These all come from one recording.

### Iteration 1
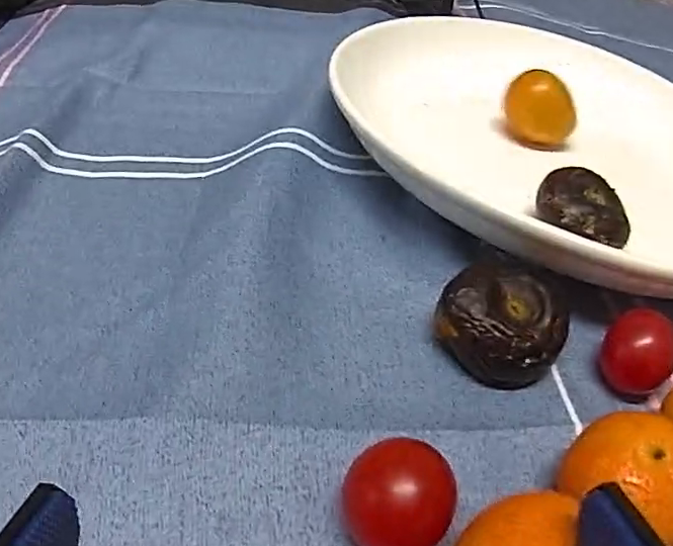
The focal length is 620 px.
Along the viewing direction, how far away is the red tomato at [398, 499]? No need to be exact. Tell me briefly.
About 14 centimeters.

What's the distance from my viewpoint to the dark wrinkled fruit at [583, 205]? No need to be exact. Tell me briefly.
Depth: 23 centimeters.

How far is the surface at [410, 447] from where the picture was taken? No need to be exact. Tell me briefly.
About 15 centimeters.

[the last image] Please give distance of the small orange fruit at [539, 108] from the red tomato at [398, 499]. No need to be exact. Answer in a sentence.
My estimate is 23 centimeters.

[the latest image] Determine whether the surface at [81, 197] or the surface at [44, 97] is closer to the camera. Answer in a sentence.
The surface at [81, 197] sits closer.


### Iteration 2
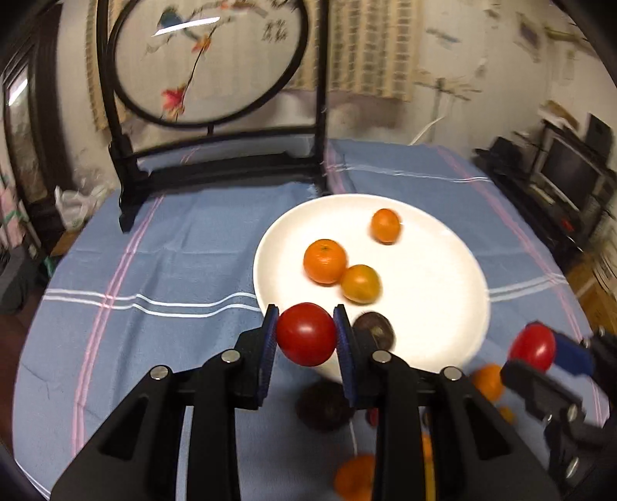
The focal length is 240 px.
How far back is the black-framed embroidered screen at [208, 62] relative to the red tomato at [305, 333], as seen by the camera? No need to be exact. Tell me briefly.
13 centimeters.

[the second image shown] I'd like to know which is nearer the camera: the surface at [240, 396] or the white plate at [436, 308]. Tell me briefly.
Going with the surface at [240, 396].


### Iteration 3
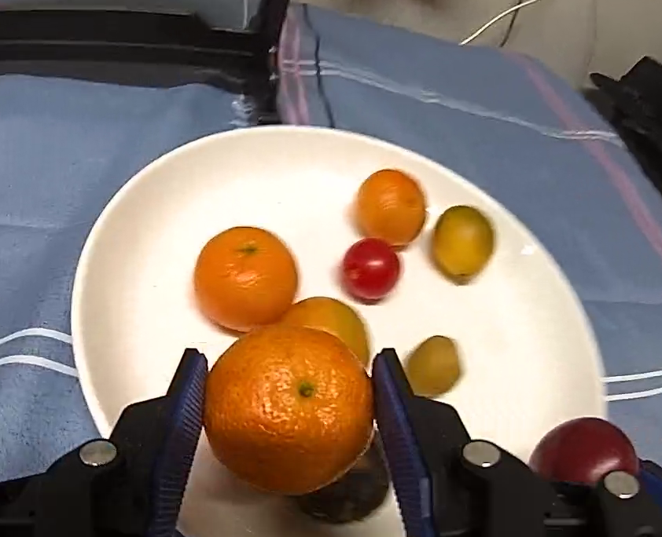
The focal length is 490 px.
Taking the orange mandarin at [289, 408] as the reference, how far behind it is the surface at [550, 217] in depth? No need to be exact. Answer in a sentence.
I'd say 27 centimeters.

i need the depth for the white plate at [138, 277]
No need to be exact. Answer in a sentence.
The camera is 20 centimeters from the white plate at [138, 277].

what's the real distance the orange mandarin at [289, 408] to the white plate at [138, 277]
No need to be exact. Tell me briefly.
Around 13 centimeters, point to point.


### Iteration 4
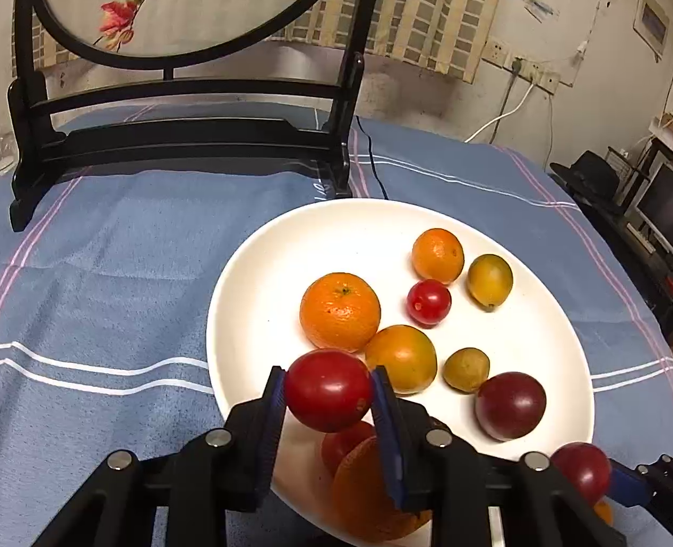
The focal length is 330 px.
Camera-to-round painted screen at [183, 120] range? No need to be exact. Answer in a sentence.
It's 27 centimeters away.

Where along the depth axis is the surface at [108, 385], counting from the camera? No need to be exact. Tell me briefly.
Depth: 14 centimeters.

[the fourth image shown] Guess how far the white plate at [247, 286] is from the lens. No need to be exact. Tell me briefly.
Estimated at 19 centimeters.

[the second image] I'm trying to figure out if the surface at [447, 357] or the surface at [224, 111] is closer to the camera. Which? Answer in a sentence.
The closer one is the surface at [447, 357].

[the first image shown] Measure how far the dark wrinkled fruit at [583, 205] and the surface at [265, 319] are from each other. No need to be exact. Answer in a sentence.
I'd say 13 centimeters.

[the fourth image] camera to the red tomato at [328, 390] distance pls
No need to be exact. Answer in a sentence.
I'd say 10 centimeters.

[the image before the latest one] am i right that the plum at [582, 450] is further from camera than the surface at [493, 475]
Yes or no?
yes

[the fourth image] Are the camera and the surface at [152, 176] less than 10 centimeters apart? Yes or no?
no

